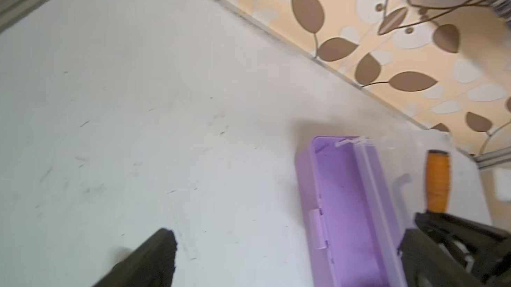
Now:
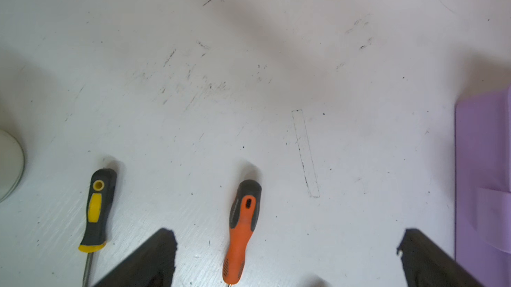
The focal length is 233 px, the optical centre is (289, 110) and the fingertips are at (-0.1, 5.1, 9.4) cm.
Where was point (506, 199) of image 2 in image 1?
[314, 213]
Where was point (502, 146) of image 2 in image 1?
[312, 180]
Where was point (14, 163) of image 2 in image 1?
out of view
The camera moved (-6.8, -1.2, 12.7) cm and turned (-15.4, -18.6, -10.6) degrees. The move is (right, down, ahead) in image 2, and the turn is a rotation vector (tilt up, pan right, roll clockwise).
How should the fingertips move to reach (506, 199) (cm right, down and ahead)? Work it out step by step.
Same point in image 1: (314, 213)
Lens distortion: small
With the camera's turn undone = (314, 213) rotated by (15.4, 18.6, 10.6) degrees = (376, 159)
Shift in x = 376 − 506 = -130 px
Pixels from centre = 376 − 289 = 87 px
Depth = (focal length × move right − pixels from centre × move ahead) / shift = (233 × (-6.8) − 87 × 12.7) / (-130) = (-1584.4 − 1104.9) / (-130) = -2689.3 / (-130) = 20.7 cm
Right of the camera ≈ 19.4 cm
Down from the camera ≈ 7.4 cm
Offset = (right, down, depth) − fingertips = (19.4, 7.4, 20.7) − (-0.1, 5.1, 9.4) = (19.5, 2.3, 11.3) cm
Between the fingers? no
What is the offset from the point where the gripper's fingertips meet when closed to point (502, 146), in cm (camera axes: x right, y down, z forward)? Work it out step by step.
Same point in image 1: (312, 180)
Lens distortion: small
With the camera's turn undone = (312, 180) rotated by (15.4, 18.6, 10.6) degrees = (382, 128)
Shift in x = 382 − 502 = -120 px
Pixels from centre = 382 − 289 = 93 px
Depth = (focal length × move right − pixels from centre × move ahead) / shift = (233 × (-6.8) − 93 × 12.7) / (-120) = (-1584.4 − 1181.1) / (-120) = -2765.5 / (-120) = 23.0 cm
Right of the camera ≈ 21.1 cm
Down from the camera ≈ 3.4 cm
Offset = (right, down, depth) − fingertips = (21.1, 3.4, 23.0) − (-0.1, 5.1, 9.4) = (21.2, -1.7, 13.6) cm
Between the fingers? no
